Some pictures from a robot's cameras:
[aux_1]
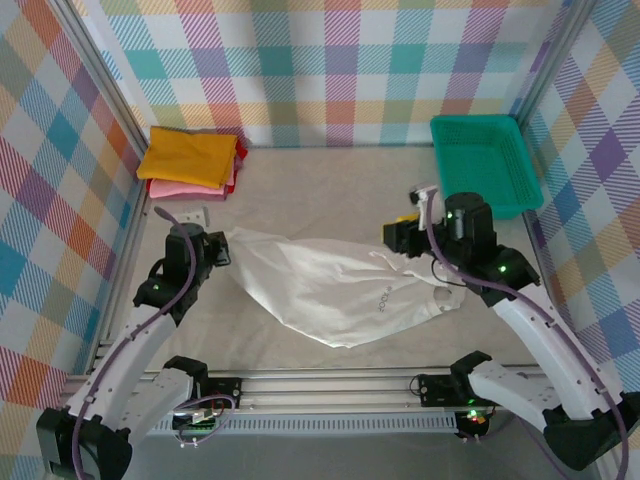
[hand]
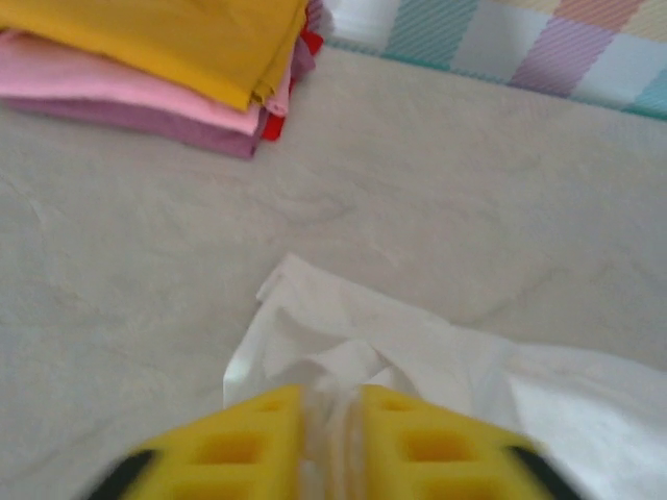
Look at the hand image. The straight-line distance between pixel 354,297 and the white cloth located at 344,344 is 43 millimeters.
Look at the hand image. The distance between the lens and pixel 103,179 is 333 millimeters.
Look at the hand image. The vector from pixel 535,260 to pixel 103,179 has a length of 384 millimeters.
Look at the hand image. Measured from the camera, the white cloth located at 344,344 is 289 millimeters away.
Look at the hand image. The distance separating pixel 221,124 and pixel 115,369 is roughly 203 millimeters.
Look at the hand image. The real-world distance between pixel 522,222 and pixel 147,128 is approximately 358 millimeters.
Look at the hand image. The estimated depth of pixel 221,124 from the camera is 339 millimeters.
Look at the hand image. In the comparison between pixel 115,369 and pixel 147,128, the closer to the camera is pixel 115,369.
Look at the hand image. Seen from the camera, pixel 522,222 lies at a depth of 397 millimeters.
